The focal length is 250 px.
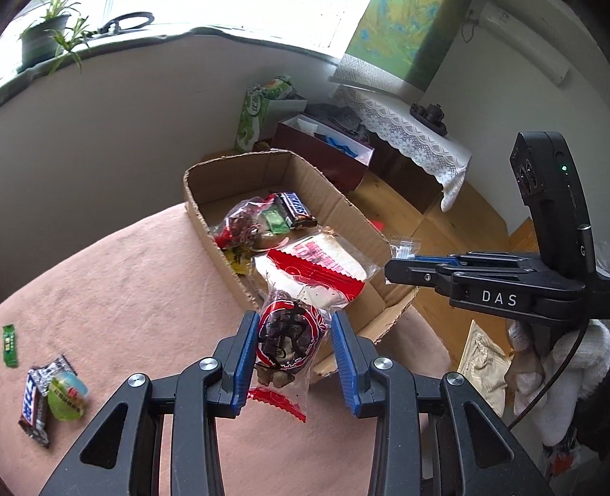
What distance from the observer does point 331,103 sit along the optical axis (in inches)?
41.18

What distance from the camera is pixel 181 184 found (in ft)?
2.55

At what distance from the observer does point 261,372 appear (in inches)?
4.13

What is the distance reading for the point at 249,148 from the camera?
2.653 ft

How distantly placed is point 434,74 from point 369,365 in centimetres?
237.4

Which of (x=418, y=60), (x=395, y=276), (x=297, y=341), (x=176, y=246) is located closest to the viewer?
(x=297, y=341)

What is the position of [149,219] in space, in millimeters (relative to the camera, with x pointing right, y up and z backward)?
(-192, 36, -260)

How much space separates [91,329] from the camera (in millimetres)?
159

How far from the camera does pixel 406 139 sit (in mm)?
923

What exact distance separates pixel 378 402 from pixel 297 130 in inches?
29.01

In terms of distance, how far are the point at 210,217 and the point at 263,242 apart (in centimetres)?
8.3

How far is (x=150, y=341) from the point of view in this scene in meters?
0.18

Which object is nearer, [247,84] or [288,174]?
[288,174]

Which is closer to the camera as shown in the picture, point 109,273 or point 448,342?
point 109,273

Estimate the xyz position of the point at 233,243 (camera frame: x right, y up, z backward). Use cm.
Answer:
(-7.1, 0.5, -23.6)

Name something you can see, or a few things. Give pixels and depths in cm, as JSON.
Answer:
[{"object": "red-printed snack bag", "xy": [289, 340], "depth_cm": 10.9}]

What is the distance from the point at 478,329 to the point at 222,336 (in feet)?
2.88

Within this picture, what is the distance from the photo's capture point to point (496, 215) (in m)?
1.68
